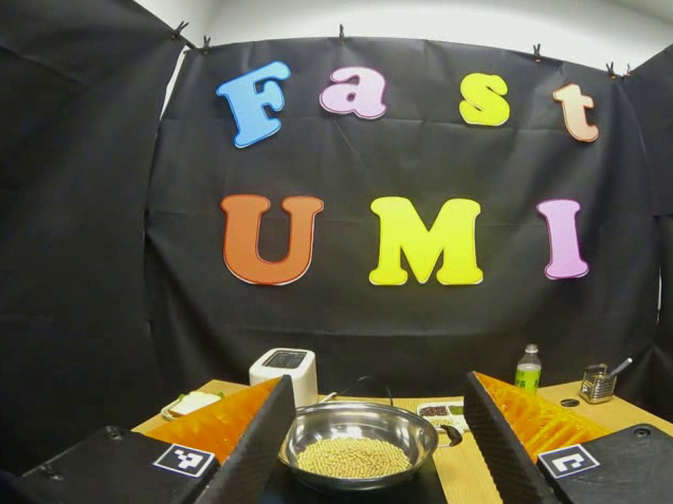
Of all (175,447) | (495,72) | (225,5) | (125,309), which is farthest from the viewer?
(225,5)

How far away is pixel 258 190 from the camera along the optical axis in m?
1.01

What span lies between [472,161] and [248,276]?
2.630ft

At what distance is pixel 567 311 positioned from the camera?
87.3 centimetres

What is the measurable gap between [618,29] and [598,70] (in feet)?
2.19

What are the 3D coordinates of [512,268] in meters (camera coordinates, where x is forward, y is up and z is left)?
(0.923, -0.064, -0.529)

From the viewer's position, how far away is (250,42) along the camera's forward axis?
1031 mm

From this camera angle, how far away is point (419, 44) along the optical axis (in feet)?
3.28

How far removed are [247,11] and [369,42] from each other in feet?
2.42

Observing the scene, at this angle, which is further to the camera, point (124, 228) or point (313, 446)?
point (124, 228)

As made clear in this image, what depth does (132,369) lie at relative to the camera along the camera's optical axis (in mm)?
813

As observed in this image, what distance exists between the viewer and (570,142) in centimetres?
91.0

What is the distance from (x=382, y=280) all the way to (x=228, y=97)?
2.853ft

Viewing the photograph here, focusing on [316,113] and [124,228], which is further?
[316,113]

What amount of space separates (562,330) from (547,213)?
431mm

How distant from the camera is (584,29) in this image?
3.208ft

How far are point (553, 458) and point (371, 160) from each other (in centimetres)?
101.2

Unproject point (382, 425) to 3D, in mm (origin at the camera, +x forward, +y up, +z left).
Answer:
(556, -372, -73)

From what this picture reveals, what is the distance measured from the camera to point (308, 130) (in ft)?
3.31

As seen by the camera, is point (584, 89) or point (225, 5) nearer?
point (584, 89)

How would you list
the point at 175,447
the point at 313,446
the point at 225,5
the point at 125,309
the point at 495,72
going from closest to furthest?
the point at 175,447, the point at 313,446, the point at 125,309, the point at 495,72, the point at 225,5

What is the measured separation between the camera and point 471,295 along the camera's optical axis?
93.2 centimetres

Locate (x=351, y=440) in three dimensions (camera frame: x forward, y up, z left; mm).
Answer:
(545, -401, -13)
